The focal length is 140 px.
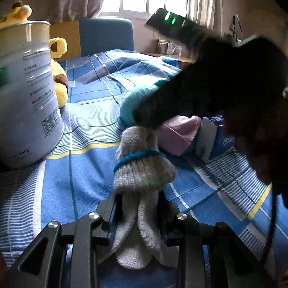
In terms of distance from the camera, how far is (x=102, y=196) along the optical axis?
111 mm

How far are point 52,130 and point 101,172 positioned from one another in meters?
0.089

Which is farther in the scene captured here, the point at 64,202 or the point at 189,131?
the point at 189,131

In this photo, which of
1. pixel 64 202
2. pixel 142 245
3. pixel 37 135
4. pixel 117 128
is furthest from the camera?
pixel 117 128

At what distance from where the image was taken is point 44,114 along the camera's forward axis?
12.5cm

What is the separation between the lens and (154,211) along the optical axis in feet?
0.280

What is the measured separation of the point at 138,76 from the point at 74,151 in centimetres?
36.4

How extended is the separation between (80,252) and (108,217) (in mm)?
33

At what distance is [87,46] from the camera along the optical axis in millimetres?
635

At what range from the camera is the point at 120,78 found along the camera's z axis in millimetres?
392

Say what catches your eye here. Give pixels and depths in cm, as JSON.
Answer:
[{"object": "knitted sock", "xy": [140, 168], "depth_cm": 8.8}]

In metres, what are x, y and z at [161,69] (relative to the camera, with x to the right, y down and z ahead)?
(0.064, -0.266, 0.434)

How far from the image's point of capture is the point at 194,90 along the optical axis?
0.067 metres

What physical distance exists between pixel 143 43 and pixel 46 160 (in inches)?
53.66

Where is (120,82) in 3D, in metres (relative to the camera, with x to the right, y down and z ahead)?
(-0.063, -0.171, 0.345)

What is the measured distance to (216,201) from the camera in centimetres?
11.3

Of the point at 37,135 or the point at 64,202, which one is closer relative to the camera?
the point at 64,202

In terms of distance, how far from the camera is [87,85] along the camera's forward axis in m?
0.340
